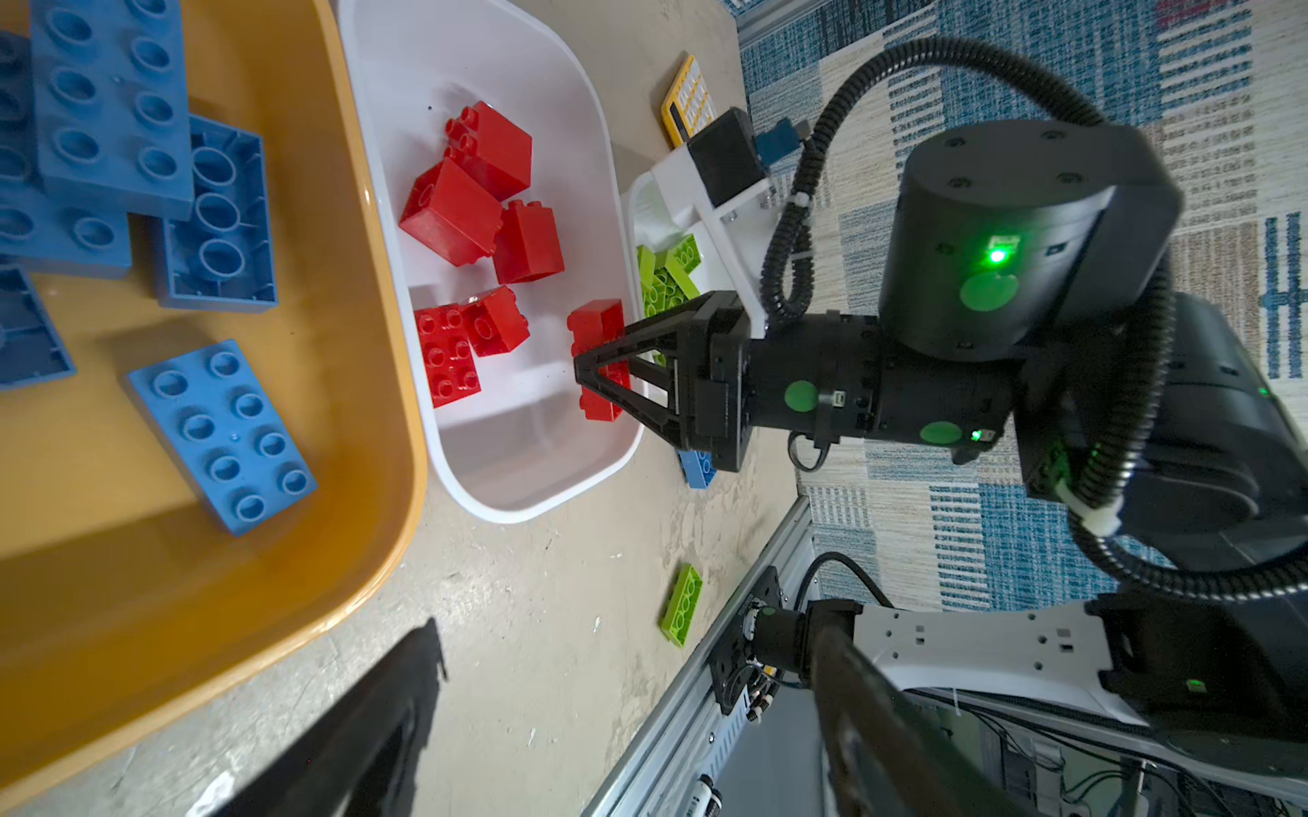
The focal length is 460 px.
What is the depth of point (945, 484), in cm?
69.2
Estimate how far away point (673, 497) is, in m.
0.456
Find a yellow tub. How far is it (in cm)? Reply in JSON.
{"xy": [147, 608], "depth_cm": 16.3}
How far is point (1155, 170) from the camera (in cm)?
12.9
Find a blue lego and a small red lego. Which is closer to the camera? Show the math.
Blue lego: pixel (206, 404), depth ~ 16.7 cm
Small red lego: pixel (452, 211), depth ~ 23.9 cm
Compare the depths: 16.7 < 23.9
Closer: blue lego
